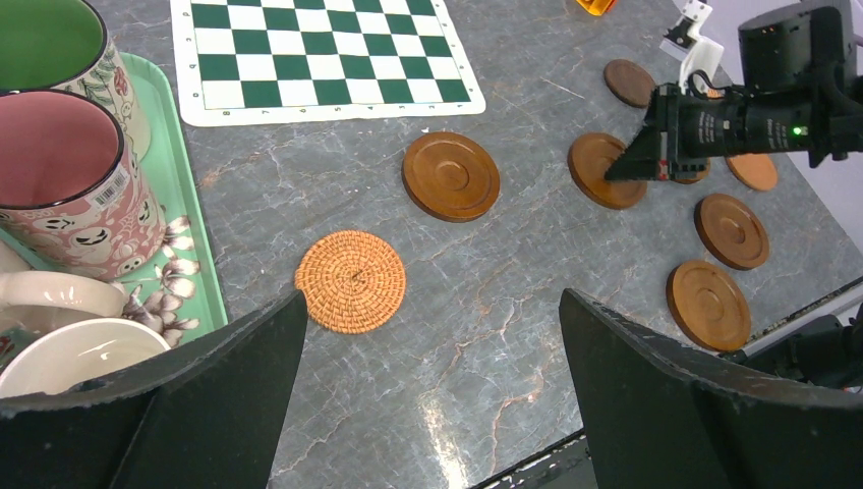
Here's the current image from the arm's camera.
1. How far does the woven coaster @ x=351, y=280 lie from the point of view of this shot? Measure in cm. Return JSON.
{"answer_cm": 39.8}
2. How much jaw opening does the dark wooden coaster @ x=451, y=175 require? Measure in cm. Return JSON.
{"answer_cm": 10.9}
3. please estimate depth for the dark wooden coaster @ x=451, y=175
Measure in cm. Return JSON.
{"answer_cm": 48.0}
